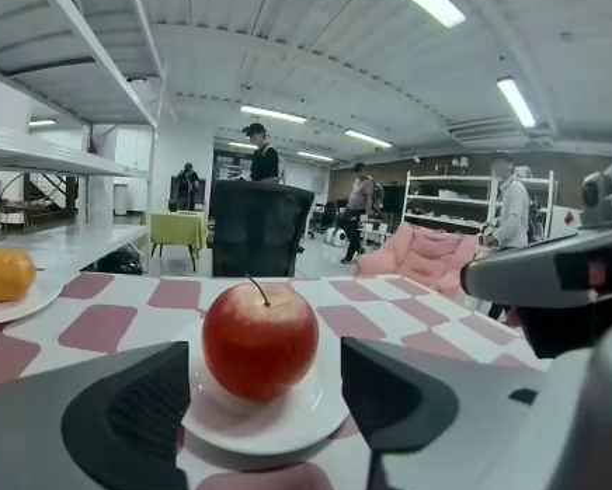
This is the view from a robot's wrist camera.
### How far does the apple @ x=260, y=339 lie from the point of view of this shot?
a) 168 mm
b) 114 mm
b

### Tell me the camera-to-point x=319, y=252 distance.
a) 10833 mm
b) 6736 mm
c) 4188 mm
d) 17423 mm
c

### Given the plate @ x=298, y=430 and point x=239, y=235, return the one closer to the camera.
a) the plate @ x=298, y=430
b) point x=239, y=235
a

